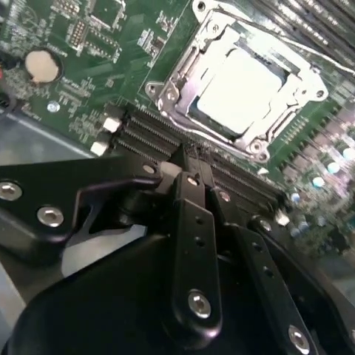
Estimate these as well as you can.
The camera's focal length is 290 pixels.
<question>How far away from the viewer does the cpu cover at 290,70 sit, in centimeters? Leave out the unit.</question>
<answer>18.0</answer>
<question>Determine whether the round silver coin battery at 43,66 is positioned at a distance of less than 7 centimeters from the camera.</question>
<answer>no</answer>
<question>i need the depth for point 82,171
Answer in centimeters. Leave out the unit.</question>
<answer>9.0</answer>
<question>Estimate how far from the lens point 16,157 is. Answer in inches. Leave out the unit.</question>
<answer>6.8</answer>
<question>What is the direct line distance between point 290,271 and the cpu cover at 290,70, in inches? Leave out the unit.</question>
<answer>5.1</answer>
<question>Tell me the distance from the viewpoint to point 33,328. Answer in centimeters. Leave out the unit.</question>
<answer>5.1</answer>
